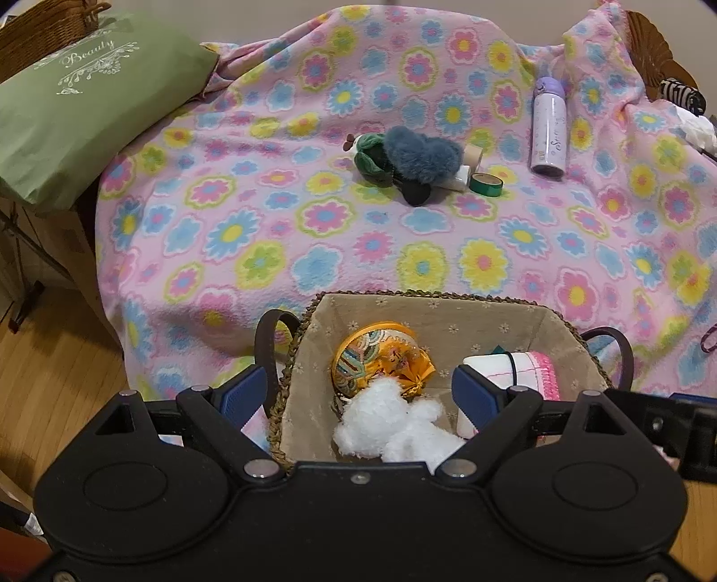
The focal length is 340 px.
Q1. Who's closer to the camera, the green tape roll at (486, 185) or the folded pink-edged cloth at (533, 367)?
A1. The folded pink-edged cloth

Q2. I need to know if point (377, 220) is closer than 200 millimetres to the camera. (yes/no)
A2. No

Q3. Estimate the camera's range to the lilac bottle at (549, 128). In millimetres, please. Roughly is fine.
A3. Approx. 456 millimetres

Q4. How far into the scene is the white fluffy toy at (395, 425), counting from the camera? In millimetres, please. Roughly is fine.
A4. Approx. 229 millimetres

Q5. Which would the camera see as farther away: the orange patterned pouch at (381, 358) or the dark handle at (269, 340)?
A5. The orange patterned pouch

